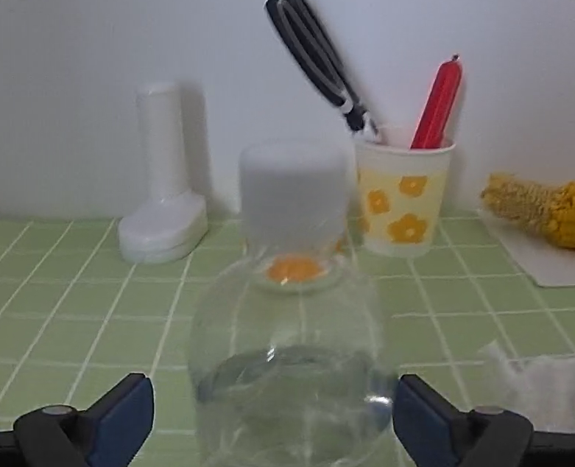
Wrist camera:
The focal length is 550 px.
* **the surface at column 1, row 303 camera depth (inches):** 13.0
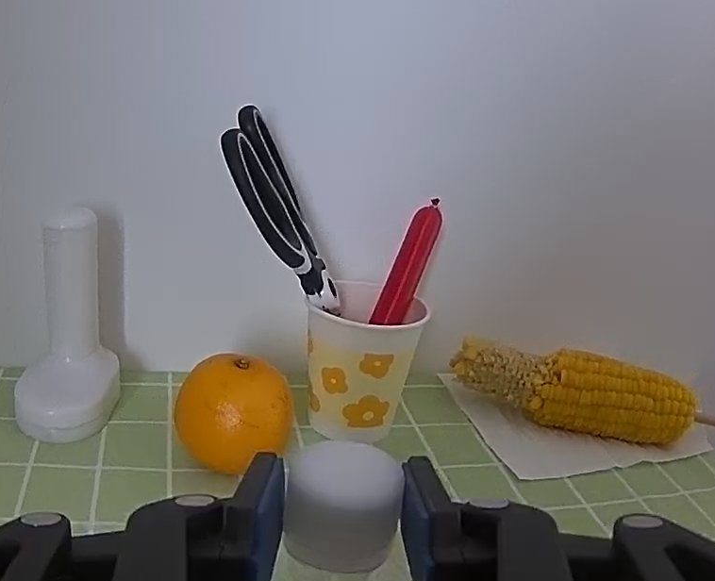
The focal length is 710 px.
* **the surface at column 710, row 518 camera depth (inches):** 14.9
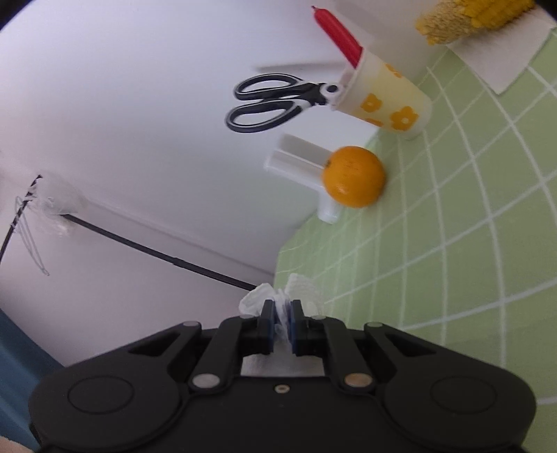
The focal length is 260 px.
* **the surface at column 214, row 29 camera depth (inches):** 8.5
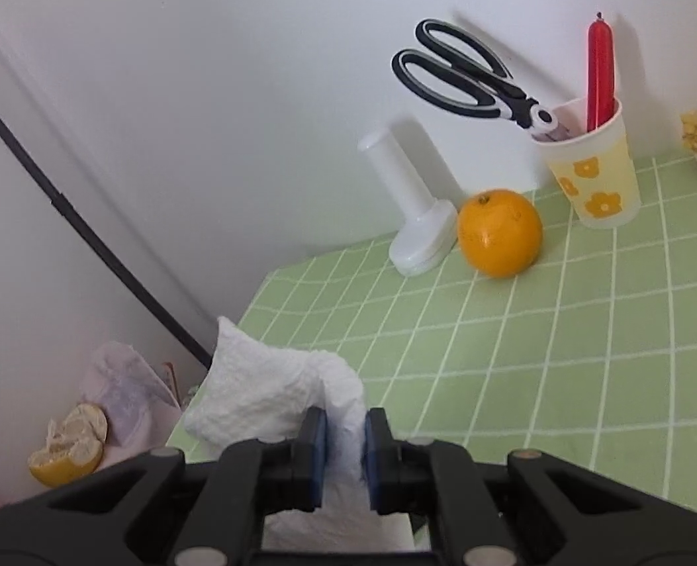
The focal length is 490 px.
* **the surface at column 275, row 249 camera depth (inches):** 25.3
